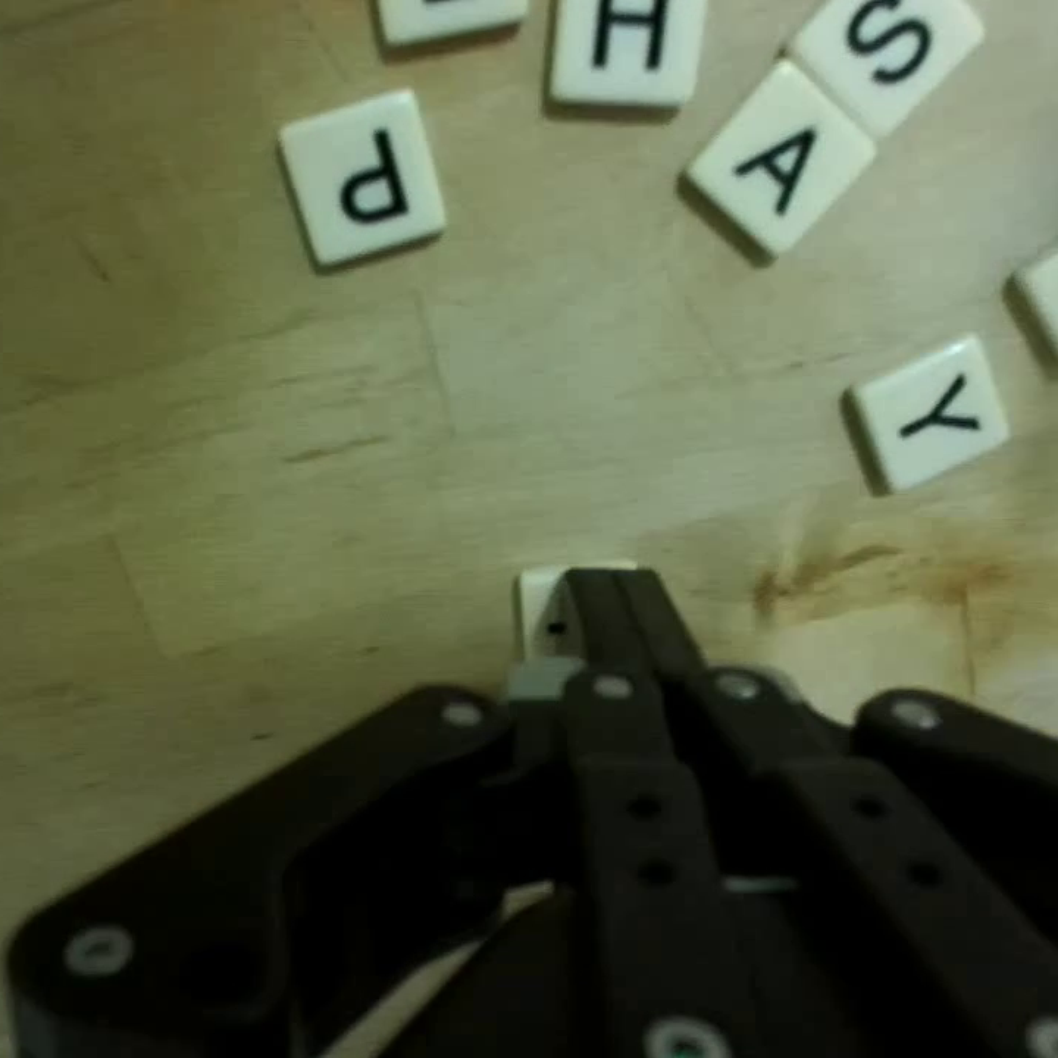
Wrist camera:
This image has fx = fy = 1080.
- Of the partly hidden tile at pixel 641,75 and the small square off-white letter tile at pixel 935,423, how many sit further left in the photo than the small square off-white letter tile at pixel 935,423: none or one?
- one
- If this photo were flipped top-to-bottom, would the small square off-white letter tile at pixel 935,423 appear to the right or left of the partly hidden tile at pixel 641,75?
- right
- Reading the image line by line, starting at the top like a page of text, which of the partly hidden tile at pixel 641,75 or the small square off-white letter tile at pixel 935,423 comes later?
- the small square off-white letter tile
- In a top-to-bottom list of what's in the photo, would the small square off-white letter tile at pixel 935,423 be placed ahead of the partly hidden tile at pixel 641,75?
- no
